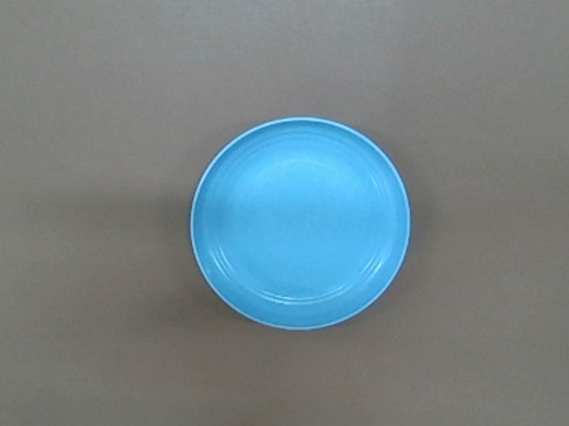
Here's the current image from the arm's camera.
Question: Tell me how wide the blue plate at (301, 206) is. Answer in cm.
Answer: The blue plate at (301, 206): about 20 cm.

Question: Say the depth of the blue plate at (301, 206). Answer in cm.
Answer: Roughly 54 cm.

